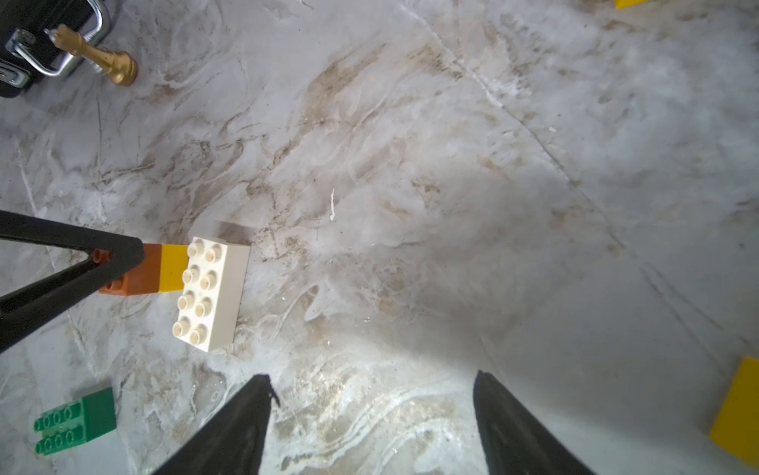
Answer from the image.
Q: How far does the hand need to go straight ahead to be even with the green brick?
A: 6.0 centimetres
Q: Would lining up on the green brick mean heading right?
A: no
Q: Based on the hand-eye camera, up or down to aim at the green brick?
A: down
